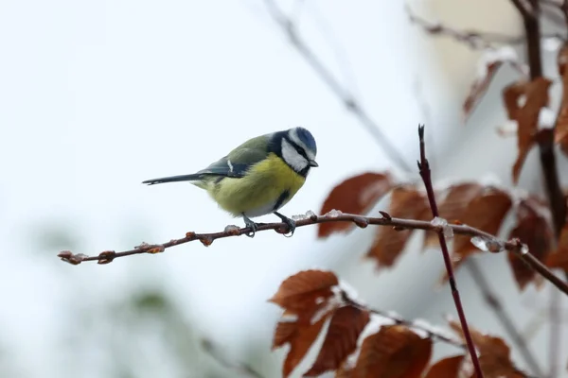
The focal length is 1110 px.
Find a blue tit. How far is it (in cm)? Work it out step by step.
Pixel: (257, 175)
Opposite edges: (142, 182), (314, 156)
Size in the image = √((314 - 142)² + (182 - 156)²) = 174 px
Physical size ≈ 11.0 cm
Depth = focal length · physical size / size in the image = 1110 · 11.0 / 174 = 70.2 cm
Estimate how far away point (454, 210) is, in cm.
55.4
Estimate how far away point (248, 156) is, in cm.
71.8
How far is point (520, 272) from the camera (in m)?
0.56
